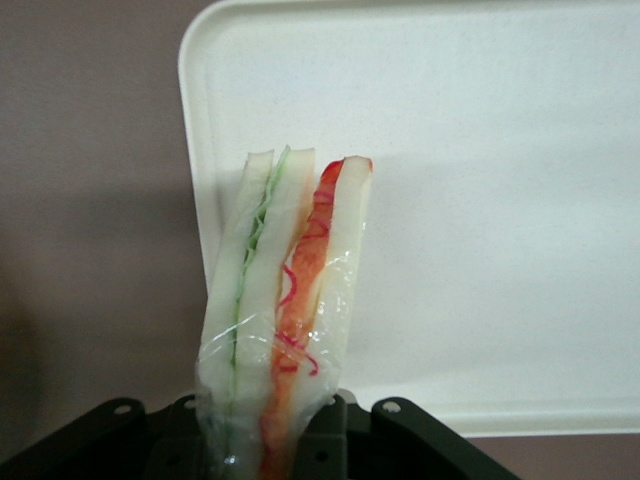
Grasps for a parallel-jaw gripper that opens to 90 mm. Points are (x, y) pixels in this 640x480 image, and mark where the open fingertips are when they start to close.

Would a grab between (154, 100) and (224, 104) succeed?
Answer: Yes

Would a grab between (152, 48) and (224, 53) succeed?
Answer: No

